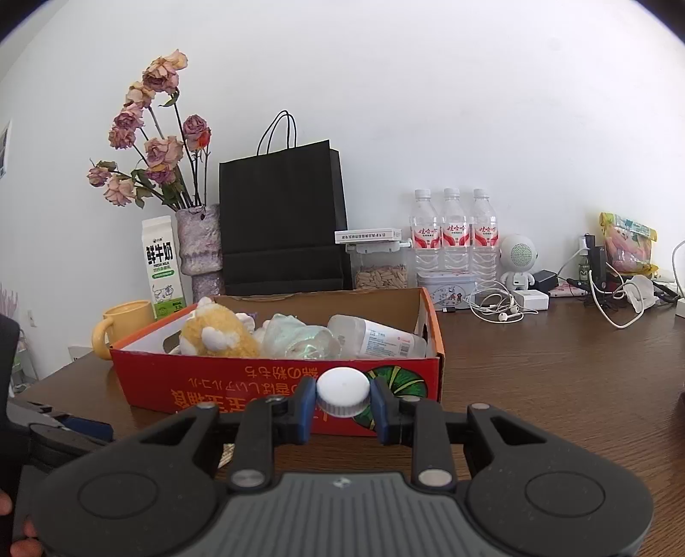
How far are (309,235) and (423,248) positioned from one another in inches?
8.78

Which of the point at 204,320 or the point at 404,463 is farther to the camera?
the point at 204,320

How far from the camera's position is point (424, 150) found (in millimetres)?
605

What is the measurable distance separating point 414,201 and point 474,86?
32.1 centimetres

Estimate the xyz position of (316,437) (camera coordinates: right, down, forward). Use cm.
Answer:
(-2.1, 10.3, 24.2)

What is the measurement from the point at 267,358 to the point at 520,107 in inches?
29.24

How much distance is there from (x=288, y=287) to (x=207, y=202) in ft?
1.109

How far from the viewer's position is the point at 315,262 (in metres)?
0.591

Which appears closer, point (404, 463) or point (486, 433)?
point (486, 433)

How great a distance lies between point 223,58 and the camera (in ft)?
1.987

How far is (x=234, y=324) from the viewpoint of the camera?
0.259 metres

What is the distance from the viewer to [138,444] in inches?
2.37

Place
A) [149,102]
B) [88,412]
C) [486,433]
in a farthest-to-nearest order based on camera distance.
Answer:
[149,102] → [88,412] → [486,433]

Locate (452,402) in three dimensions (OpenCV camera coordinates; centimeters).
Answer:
(10.1, 8.6, 27.3)

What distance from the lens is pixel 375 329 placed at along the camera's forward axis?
27.7 cm

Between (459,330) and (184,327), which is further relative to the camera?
(459,330)

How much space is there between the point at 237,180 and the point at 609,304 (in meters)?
0.792

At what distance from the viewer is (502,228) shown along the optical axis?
0.616 m

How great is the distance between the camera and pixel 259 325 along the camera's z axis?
477mm

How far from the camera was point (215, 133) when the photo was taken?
2.180 feet

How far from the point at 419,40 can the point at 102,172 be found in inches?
32.00

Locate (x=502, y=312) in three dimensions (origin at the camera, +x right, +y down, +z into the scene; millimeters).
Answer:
(270, 6, 493)

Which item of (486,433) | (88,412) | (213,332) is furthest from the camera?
(88,412)
